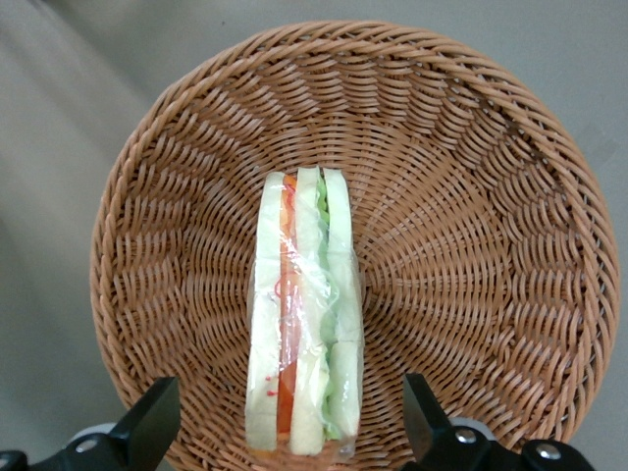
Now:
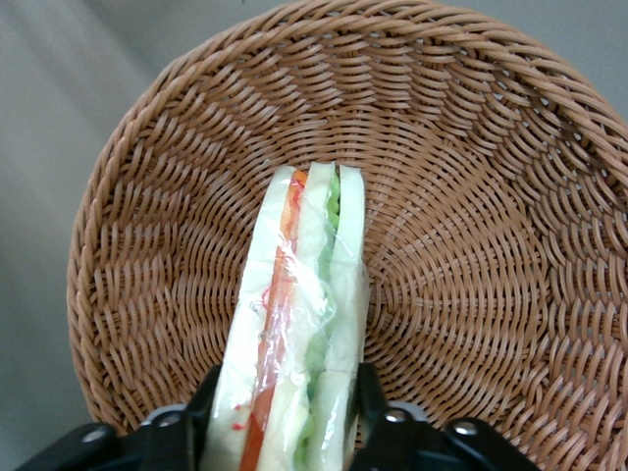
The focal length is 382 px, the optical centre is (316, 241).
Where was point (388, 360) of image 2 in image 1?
[376, 335]
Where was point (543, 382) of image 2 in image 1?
[510, 342]
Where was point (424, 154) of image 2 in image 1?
[395, 152]
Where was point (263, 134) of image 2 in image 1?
[251, 144]
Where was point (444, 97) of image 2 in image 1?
[407, 102]
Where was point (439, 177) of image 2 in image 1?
[408, 171]
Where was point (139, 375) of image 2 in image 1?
[160, 364]
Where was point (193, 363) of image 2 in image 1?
[206, 351]
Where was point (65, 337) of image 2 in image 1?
[88, 337]
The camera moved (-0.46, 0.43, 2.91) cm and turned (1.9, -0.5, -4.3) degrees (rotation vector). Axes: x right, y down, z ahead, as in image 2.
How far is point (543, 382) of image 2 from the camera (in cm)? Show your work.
Same point in image 1: (510, 342)
Lens distortion: small
Without the rotation = (510, 342) rotated by (-1.9, 0.5, 4.3) degrees = (507, 371)
Disparity in x = 507 - 543 = -36 px
Pixels from centre = 507 - 316 = 191 px
Depth = (focal length * move right - pixels from centre * move ahead) / disparity = (382 * (-0.46) - 191 * 2.91) / (-36) = (-175.72 - 555.81) / (-36) = -731.53 / (-36) = 20.3 cm
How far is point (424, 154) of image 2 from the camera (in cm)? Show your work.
Same point in image 1: (395, 152)
Lens distortion: small
Without the rotation = (395, 152) rotated by (-1.9, 0.5, 4.3) degrees = (404, 171)
Disparity in x = 404 - 424 = -20 px
Pixels from centre = 404 - 316 = 88 px
Depth = (focal length * move right - pixels from centre * move ahead) / disparity = (382 * (-0.46) - 88 * 2.91) / (-20) = (-175.72 - 256.08) / (-20) = -431.8 / (-20) = 21.6 cm
